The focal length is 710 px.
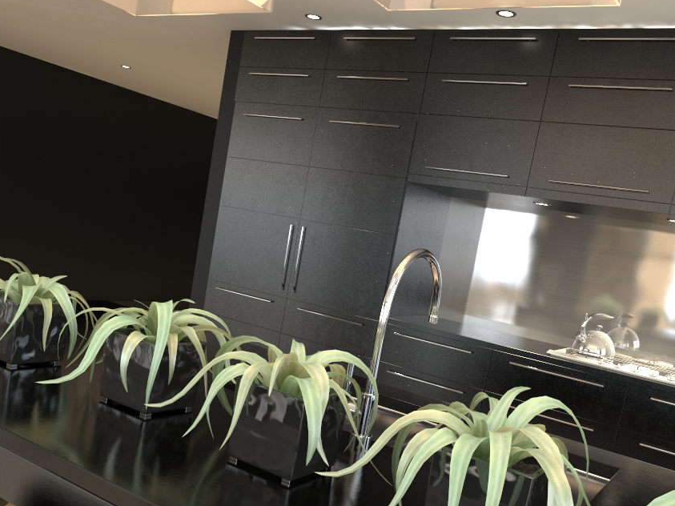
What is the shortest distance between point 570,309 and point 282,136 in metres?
2.15

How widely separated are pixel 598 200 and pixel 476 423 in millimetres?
2956

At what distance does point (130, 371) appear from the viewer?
54.5 inches

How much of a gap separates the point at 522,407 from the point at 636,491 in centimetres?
60

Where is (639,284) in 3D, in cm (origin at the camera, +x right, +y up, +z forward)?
(177, -19, 420)

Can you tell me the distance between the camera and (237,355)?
1.25 meters

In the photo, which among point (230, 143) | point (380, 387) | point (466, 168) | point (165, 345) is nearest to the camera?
point (165, 345)

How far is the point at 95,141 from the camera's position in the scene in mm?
8394

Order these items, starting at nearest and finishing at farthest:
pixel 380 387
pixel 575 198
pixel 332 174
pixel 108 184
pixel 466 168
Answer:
pixel 380 387
pixel 575 198
pixel 466 168
pixel 332 174
pixel 108 184

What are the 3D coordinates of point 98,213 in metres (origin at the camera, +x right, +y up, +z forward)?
(-2.90, 0.48, 8.57)

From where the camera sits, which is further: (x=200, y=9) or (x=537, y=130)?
(x=537, y=130)

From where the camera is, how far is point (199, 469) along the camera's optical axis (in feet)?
3.73

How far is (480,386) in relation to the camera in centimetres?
394

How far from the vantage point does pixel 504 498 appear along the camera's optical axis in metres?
0.95

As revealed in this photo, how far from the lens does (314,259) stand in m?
4.57

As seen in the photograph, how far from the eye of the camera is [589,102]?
3754 millimetres

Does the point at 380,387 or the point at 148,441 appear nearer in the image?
the point at 148,441

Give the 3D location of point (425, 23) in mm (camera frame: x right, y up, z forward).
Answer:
(500, 1302, 4196)

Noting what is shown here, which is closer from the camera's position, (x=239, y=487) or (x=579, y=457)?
(x=239, y=487)

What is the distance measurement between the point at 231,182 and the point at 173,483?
403 cm

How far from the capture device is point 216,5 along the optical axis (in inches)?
82.2

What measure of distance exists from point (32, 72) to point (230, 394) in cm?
701

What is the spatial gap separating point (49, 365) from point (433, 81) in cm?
313
